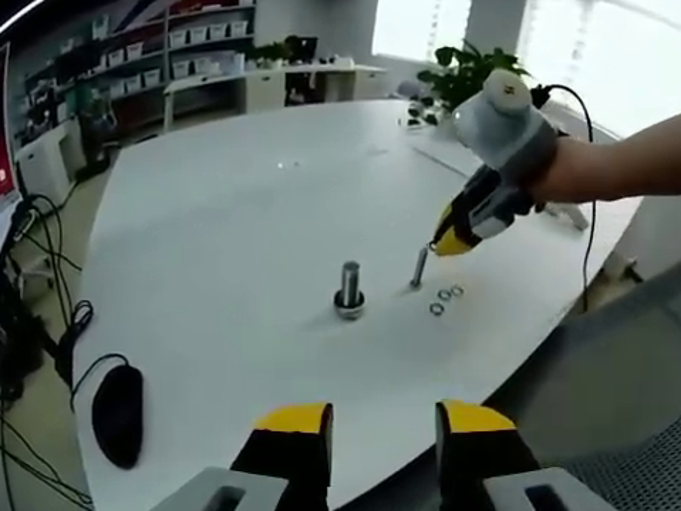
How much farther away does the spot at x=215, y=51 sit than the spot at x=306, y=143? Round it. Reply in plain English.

Approximately 3.16 meters.

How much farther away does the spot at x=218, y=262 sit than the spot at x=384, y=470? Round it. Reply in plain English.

Approximately 0.20 meters.

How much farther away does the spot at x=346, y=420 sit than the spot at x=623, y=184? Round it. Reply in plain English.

Approximately 0.09 meters.

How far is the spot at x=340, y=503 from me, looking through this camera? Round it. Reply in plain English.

About 0.19 meters.

